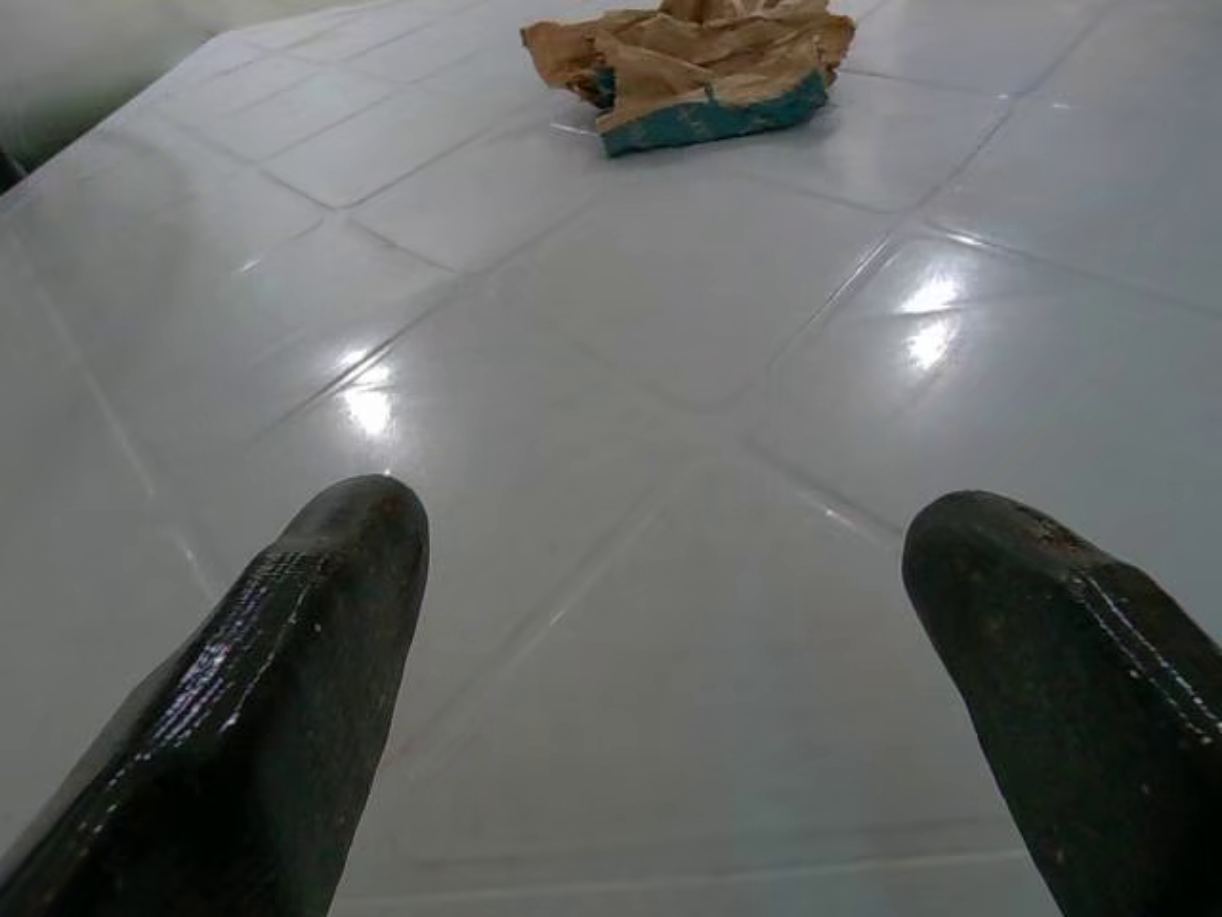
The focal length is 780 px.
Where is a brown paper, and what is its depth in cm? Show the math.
Pixel: (694, 69)
Opposite edges: (567, 89), (850, 45)
Span in the image = √((850 − 567)² + (89 − 45)²) = 286 px
Real span ≈ 12.7 cm
Distance = focal length × real span ÷ span in the image = 780 × 12.7 ÷ 286 = 34.6 cm
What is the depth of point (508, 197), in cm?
31.2
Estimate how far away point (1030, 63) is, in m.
0.32
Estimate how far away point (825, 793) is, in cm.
11.5
